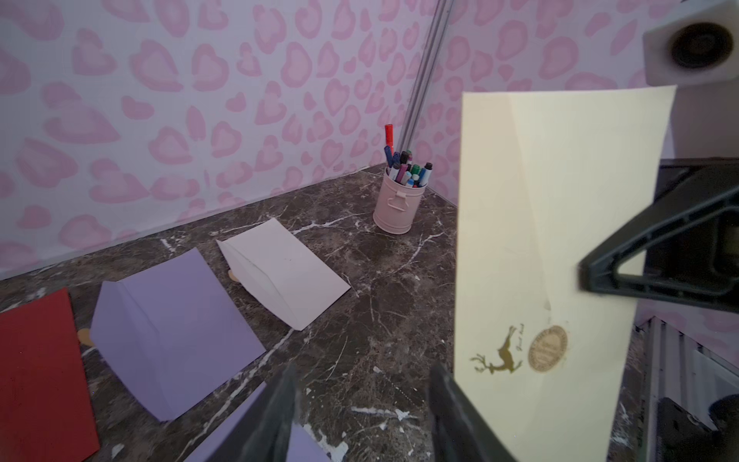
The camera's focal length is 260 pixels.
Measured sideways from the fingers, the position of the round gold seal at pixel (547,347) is 0.093 metres to the right.
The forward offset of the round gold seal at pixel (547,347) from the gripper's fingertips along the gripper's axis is 0.028 metres.
